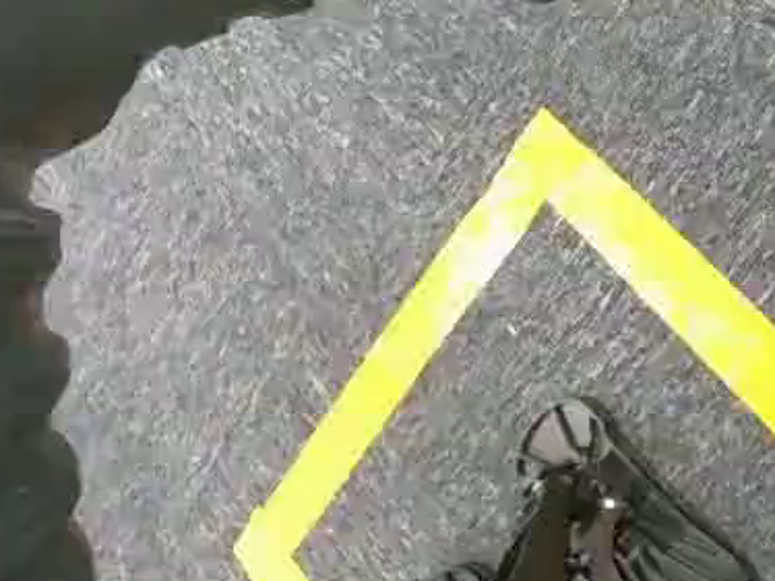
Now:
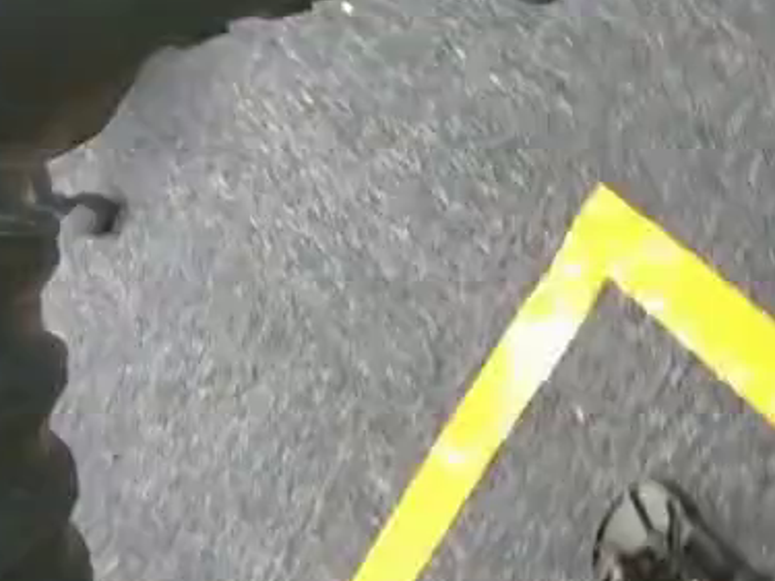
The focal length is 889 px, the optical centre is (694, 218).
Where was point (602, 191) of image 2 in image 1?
[543, 114]
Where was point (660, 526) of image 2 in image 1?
[582, 441]
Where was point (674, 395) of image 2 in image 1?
[603, 319]
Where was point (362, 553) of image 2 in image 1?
[297, 447]
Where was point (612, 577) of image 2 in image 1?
[534, 486]
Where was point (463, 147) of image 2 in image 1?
[408, 58]
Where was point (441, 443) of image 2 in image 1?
[376, 348]
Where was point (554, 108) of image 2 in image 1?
[500, 26]
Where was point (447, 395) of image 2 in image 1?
[384, 303]
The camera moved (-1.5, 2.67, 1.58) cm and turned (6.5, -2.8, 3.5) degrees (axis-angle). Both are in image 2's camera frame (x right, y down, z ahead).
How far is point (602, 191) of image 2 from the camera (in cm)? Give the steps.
In image 1: (543, 114)
Lens distortion: small
Without the rotation = (543, 114) rotated by (-6.5, 2.8, -3.5) degrees = (585, 224)
Parallax in y = 224 - 191 = 33 px
Pixels from centre = 224 - 218 = 6 px
Depth = (focal length * move down - pixels from centre * move ahead) / parallax = (889 * 2.67 - 6 * 1.58) / 33 = (2373.63 - 9.48) / 33 = 2364.15 / 33 = 71.6 cm
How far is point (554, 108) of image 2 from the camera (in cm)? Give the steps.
In image 1: (500, 26)
Lens distortion: small
Without the rotation = (500, 26) rotated by (-6.5, 2.8, -3.5) degrees = (540, 141)
Parallax in y = 141 - 108 = 33 px
Pixels from centre = 141 - 218 = -77 px
Depth = (focal length * move down - pixels from centre * move ahead) / parallax = (889 * 2.67 - (-77) * 1.58) / 33 = (2373.63 - (-121.66)) / 33 = 2495.29 / 33 = 75.6 cm
